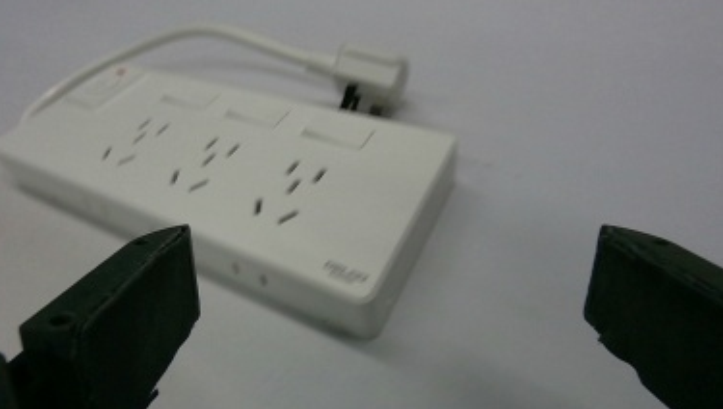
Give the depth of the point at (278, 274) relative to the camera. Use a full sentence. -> The distance between the lens and the point at (278, 274) is 14.1 cm.
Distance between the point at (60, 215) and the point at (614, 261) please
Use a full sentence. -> The distance separating the point at (60, 215) and the point at (614, 261) is roughly 22.6 cm.
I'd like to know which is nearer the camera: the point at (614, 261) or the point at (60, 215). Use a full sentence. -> Out of the point at (614, 261) and the point at (60, 215), closest to the camera is the point at (614, 261).
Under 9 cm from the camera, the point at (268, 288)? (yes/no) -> No.
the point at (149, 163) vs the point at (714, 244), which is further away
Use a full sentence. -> In this photo, of the point at (149, 163) and the point at (714, 244), the more distant one is the point at (149, 163).
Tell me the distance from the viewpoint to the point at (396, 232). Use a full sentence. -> Measured from the camera, the point at (396, 232) is 14.3 cm away.
